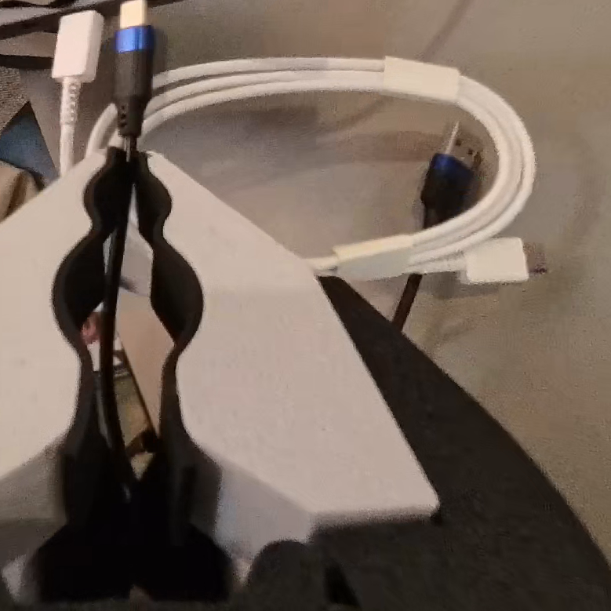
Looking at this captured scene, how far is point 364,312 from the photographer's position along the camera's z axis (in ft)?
0.310

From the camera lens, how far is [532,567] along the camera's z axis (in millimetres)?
71

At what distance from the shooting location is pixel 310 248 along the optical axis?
239 millimetres

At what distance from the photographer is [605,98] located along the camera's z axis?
0.211 metres

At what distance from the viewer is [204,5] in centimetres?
26.9

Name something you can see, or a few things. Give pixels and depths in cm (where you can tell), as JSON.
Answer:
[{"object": "thin black cable", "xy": [109, 323]}, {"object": "white plug", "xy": [76, 50], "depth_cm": 14.4}]
